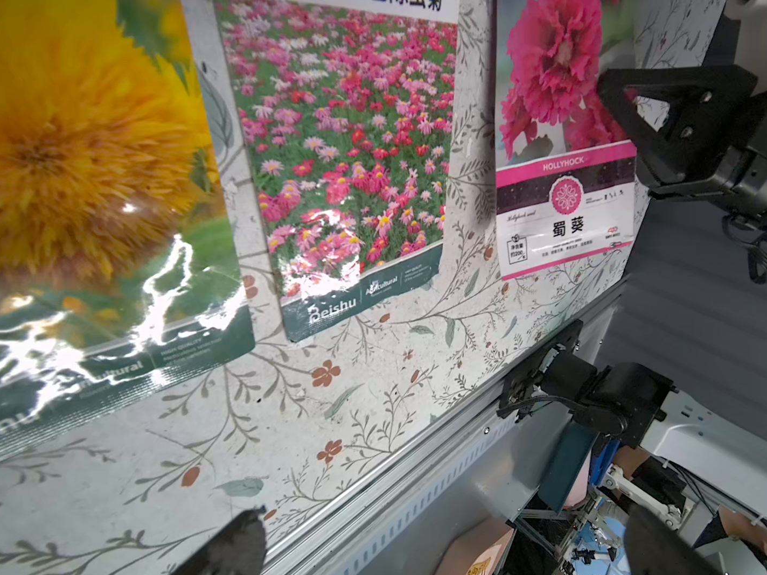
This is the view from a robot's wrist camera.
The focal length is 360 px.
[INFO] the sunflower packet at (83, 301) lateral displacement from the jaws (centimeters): 11.5 to the left
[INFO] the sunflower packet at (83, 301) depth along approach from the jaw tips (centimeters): 4.6
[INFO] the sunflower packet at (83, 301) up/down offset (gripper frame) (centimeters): 4.0 up
